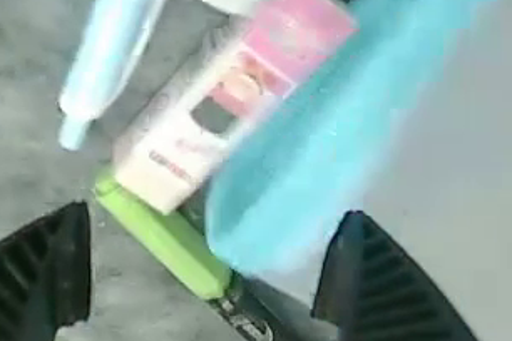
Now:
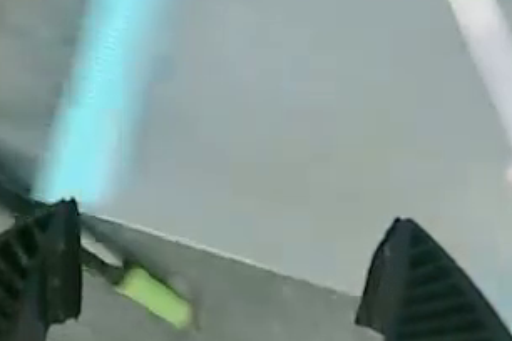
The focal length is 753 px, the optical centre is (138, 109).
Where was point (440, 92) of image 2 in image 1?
out of view
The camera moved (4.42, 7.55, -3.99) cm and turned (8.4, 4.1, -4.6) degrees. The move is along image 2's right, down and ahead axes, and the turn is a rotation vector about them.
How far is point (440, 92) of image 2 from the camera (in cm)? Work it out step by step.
In image 1: out of view, so can't triangulate
Depth by eye ≈ 22.5 cm
